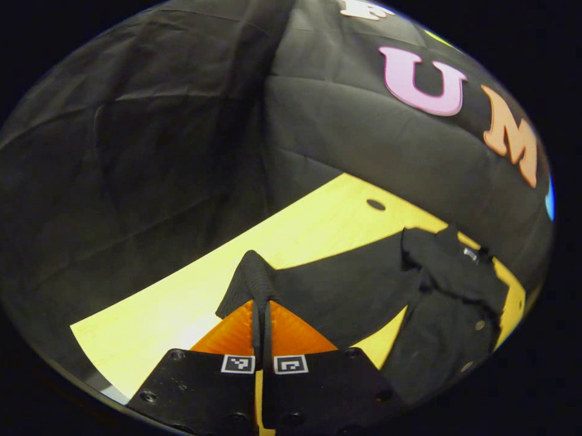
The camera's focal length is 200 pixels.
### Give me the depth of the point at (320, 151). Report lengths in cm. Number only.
64.3

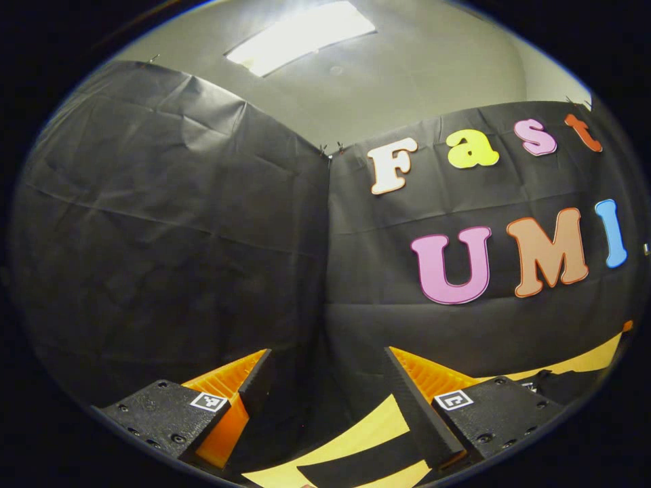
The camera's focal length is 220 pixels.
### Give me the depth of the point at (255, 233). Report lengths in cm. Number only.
65.6

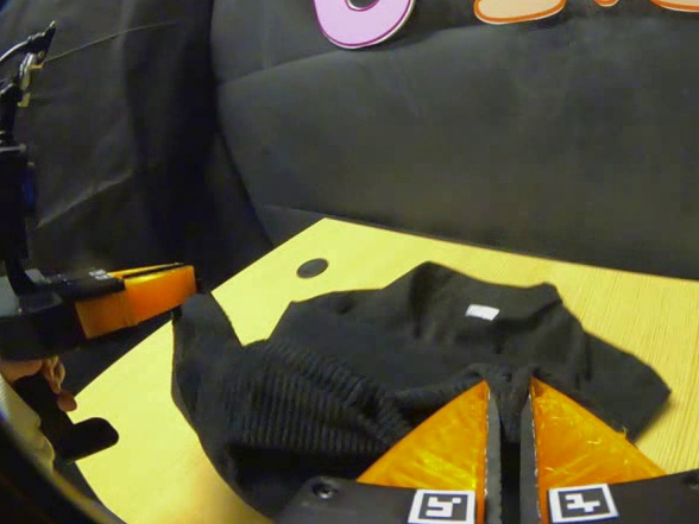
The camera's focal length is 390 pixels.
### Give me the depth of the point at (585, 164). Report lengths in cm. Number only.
43.1

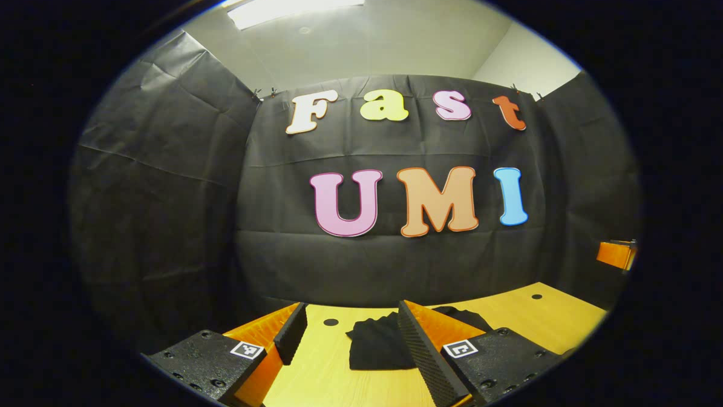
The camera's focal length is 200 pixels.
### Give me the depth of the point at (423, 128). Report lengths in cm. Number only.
80.3

